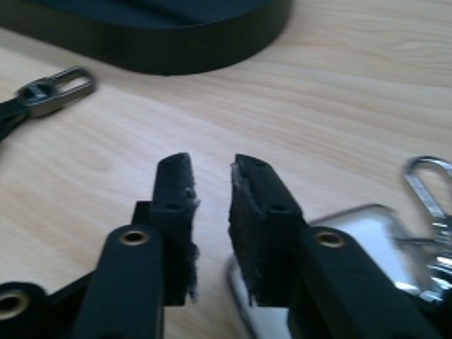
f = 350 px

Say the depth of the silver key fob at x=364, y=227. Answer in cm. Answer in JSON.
{"result_cm": 13.3}
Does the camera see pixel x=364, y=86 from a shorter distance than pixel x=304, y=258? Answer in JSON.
{"result": false}
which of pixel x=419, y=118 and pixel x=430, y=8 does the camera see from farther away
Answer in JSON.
{"result": "pixel x=430, y=8"}
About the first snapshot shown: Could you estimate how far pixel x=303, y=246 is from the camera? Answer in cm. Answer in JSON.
{"result_cm": 7.3}
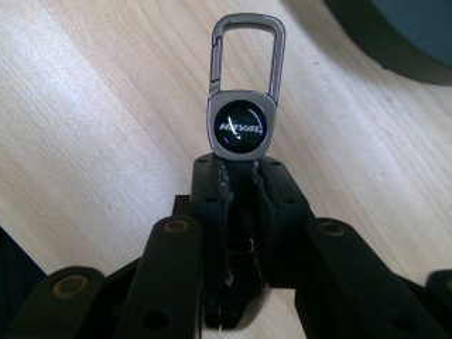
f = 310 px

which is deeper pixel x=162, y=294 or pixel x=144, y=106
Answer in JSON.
{"result": "pixel x=144, y=106"}
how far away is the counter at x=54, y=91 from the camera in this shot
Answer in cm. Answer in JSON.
{"result_cm": 14.4}
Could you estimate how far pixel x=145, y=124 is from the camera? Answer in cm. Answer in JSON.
{"result_cm": 14.9}
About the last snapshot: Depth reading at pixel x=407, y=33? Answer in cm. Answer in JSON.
{"result_cm": 14.7}
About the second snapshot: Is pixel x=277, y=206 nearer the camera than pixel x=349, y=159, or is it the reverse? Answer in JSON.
{"result": "pixel x=277, y=206"}
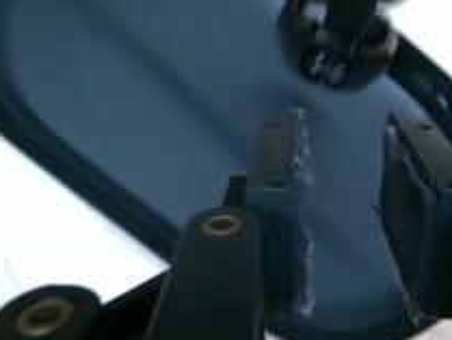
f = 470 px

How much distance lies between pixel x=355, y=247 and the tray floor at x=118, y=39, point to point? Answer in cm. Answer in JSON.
{"result_cm": 16.8}
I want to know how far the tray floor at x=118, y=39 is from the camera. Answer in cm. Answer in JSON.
{"result_cm": 25.8}
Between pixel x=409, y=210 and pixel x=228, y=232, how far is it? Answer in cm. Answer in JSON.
{"result_cm": 3.3}
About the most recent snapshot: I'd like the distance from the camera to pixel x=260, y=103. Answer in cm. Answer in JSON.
{"result_cm": 25.2}
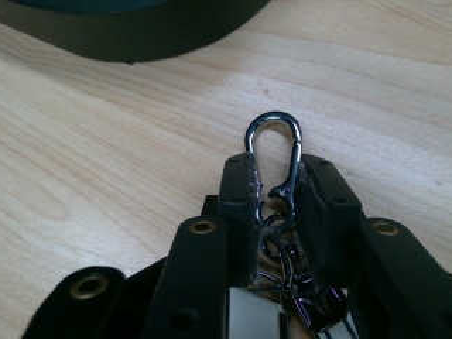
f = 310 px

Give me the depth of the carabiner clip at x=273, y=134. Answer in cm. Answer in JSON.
{"result_cm": 12.0}
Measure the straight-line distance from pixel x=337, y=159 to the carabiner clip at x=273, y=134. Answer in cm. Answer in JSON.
{"result_cm": 2.7}
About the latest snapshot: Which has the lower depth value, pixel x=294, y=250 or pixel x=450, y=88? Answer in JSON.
{"result": "pixel x=294, y=250"}
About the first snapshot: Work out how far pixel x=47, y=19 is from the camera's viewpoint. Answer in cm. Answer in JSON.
{"result_cm": 19.4}
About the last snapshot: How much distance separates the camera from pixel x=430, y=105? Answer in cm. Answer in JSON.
{"result_cm": 11.3}
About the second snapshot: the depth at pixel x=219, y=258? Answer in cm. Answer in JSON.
{"result_cm": 7.7}
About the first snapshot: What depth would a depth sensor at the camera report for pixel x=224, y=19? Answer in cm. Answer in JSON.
{"result_cm": 17.5}
